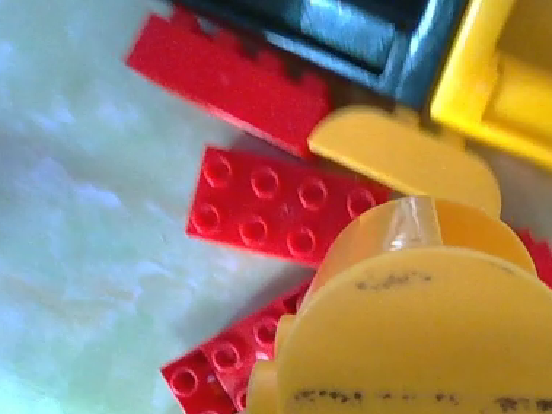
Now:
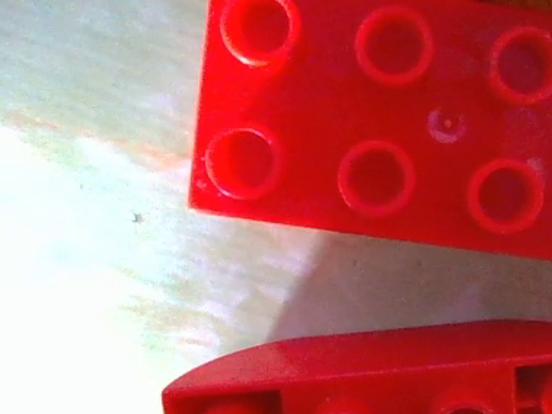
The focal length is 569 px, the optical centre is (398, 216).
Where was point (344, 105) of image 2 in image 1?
[246, 203]
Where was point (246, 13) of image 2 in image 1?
[214, 166]
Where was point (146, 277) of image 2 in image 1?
[164, 264]
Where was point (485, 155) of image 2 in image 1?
[296, 226]
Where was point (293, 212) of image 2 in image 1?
[223, 240]
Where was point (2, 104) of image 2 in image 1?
[113, 183]
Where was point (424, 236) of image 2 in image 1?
[271, 255]
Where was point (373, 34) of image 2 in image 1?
[258, 178]
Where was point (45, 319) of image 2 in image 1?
[117, 279]
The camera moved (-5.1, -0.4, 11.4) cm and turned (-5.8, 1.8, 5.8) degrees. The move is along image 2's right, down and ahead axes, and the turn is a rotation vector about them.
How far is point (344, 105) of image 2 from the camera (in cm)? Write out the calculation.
Same point in image 1: (246, 203)
Lens distortion: small
Corrected for the turn = (246, 203) rotated by (5.8, -1.8, -5.8) degrees = (222, 161)
Shift in x = 222 - 344 = -122 px
Pixels from centre = 222 - 398 = -176 px
Depth = (focal length × move right - pixels from centre × move ahead) / shift = (569 × (-5.1) - (-176) × 11.4) / (-122) = (-2901.9 - (-2006.4)) / (-122) = -895.5 / (-122) = 7.3 cm
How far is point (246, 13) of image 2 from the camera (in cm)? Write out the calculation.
Same point in image 1: (214, 166)
Lens distortion: small
Corrected for the turn = (214, 166) rotated by (5.8, -1.8, -5.8) degrees = (184, 127)
Shift in y = 127 - 13 = 114 px
Pixels from centre = 127 - 216 = -89 px
Depth = (focal length × move down - pixels from centre × move ahead) / shift = (569 × (-0.4) - (-89) × 11.4) / 114 = (-227.6 - (-1014.6)) / 114 = 787 / 114 = 6.9 cm
